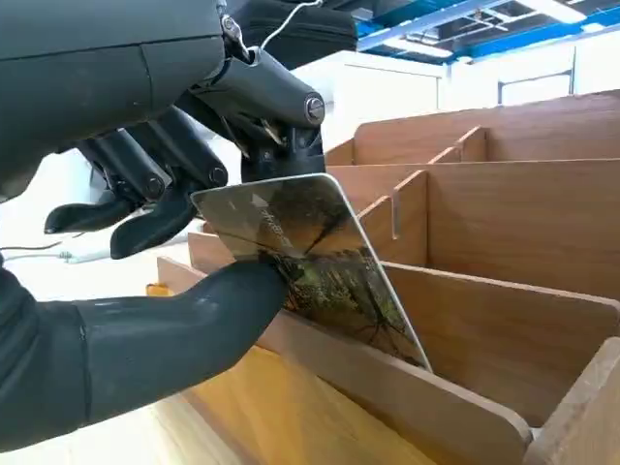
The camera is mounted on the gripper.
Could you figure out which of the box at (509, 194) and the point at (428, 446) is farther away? Seen from the camera, of the box at (509, 194) and the point at (428, 446) the further one is the box at (509, 194).
